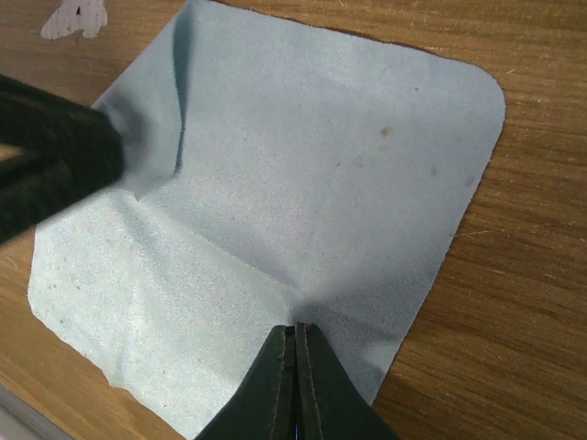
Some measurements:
<question>Out of pixel [369, 274] and pixel [167, 189], which is closer in?</question>
<answer>pixel [369, 274]</answer>
<question>Of pixel [243, 225] and pixel [440, 80], which has the smaller depth?</question>
<answer>pixel [440, 80]</answer>
<question>What's the range from the camera to pixel [464, 425]?</question>
<answer>0.082 m</answer>
<question>Between pixel [390, 127] and pixel [200, 159], which is at greater depth?</question>
<answer>pixel [200, 159]</answer>
<question>What's the straight distance from pixel [390, 127] over to pixel [167, 189]?</question>
<answer>0.068 m</answer>
<question>So how far is pixel [464, 425] from pixel [200, 159]?</question>
<answer>0.095 m</answer>
